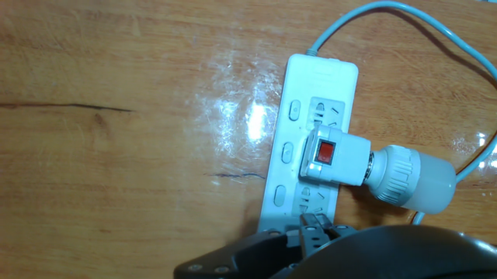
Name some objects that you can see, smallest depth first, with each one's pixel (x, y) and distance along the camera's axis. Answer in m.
- white light bulb: [411, 179], 0.275 m
- white power strip: [316, 90], 0.344 m

